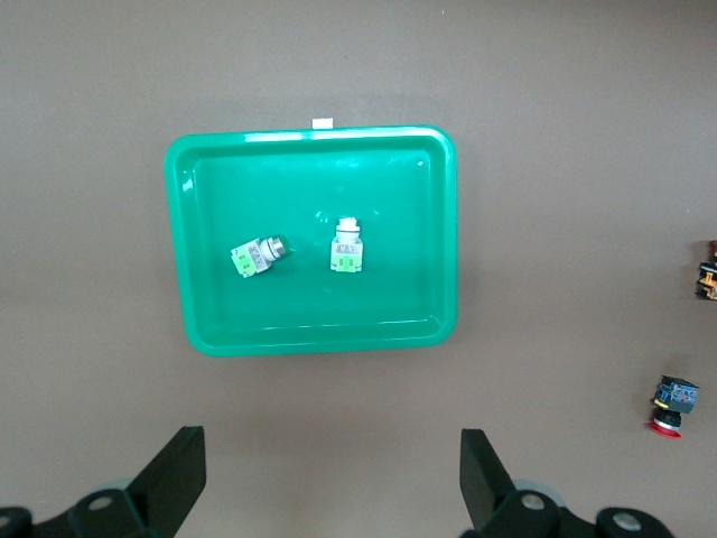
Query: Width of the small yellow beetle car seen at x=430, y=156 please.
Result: Can't see any small yellow beetle car
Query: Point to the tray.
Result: x=315, y=337
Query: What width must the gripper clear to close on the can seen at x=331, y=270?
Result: No can in view
